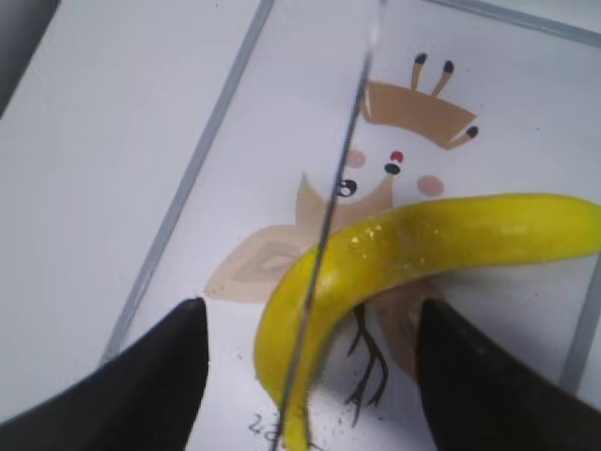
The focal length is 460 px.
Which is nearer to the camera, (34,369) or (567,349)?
(567,349)

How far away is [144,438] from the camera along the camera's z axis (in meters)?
0.080

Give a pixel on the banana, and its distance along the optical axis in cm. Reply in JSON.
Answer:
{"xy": [423, 244], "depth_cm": 19.8}

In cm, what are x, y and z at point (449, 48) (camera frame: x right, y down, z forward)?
(7.7, -8.6, 24.2)

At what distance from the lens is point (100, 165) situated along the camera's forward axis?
0.267 m

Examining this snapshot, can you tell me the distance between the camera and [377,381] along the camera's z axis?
0.730 feet

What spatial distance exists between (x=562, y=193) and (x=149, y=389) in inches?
8.31

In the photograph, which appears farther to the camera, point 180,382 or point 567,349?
point 567,349

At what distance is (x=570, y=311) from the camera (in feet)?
0.703

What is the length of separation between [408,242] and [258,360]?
0.084 metres

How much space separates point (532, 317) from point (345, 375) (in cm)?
9.2

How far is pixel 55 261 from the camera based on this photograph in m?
0.262

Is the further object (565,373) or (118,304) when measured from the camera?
(118,304)

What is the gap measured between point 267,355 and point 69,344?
122 mm

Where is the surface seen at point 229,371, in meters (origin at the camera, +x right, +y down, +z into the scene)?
(-0.037, 0.081, 0.235)

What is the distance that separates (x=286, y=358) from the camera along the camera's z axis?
0.663 ft

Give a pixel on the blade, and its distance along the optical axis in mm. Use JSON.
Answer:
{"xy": [326, 226], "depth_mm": 238}

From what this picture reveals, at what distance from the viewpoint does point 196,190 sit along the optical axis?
0.253 meters

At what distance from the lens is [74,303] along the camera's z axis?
10.09 inches
